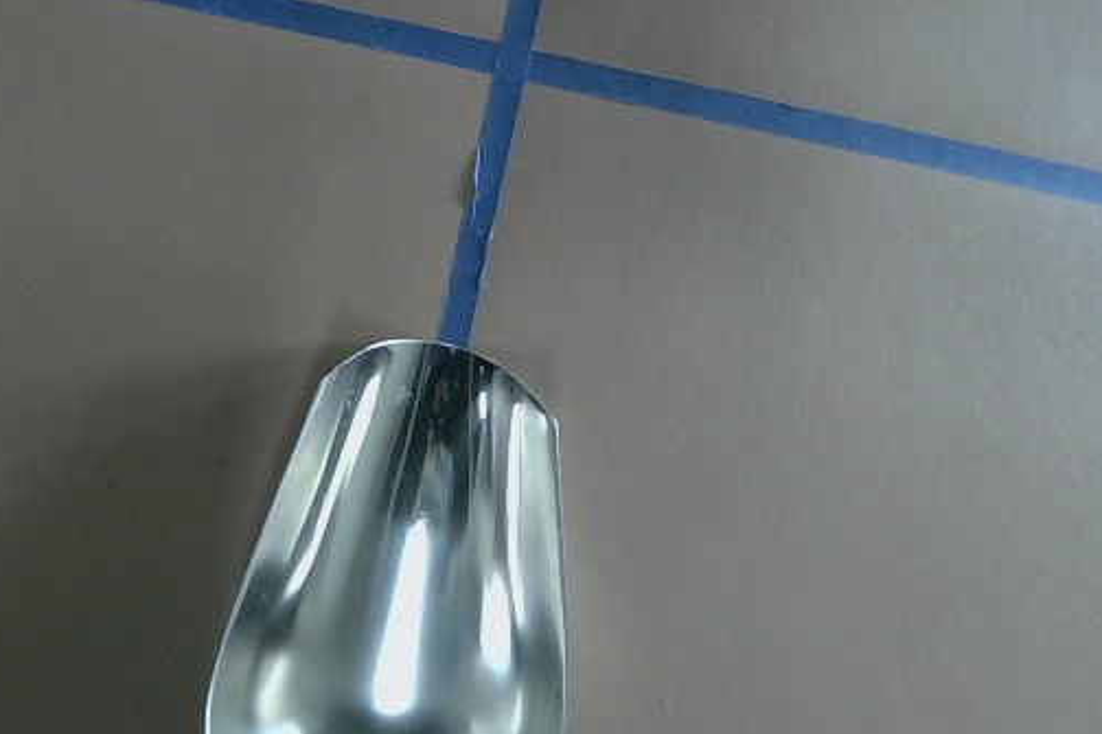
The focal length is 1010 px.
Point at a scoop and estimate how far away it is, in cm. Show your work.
Location: (395, 625)
Opposite edges: (257, 545), (561, 545)
Apparent size = 561 − 257 = 304 px
Actual size ≈ 9.0 cm
Depth = focal length × actual size / apparent size = 1010 × 9.0 / 304 = 29.9 cm
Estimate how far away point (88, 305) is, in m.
0.307
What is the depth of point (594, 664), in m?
0.316
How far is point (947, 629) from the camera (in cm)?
31.9
